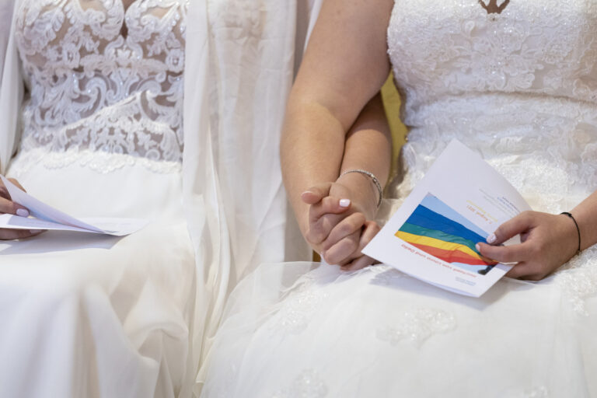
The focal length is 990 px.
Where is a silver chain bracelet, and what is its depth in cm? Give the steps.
Location: (371, 178)
Opposite edges: (351, 169), (382, 193)
Span in the image = √((382 - 351)² + (193 - 169)²) = 39 px
Actual span ≈ 6.1 cm
Depth = focal length × actual span / span in the image = 990 × 6.1 / 39 = 154.8 cm
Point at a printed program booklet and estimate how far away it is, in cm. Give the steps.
Location: (450, 224)
Opposite edges: (413, 275), (490, 166)
Span in the image = √((490 - 413)² + (275 - 166)²) = 133 px
Actual span ≈ 17.9 cm
Depth = focal length × actual span / span in the image = 990 × 17.9 / 133 = 133.2 cm
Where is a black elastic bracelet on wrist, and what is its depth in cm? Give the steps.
Location: (577, 228)
Opposite edges: (567, 211), (580, 253)
Span in the image = √((580 - 567)² + (253 - 211)²) = 44 px
Actual span ≈ 5.9 cm
Depth = focal length × actual span / span in the image = 990 × 5.9 / 44 = 132.8 cm
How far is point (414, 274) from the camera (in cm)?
125.6
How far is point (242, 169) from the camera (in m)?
1.698
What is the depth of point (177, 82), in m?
1.695
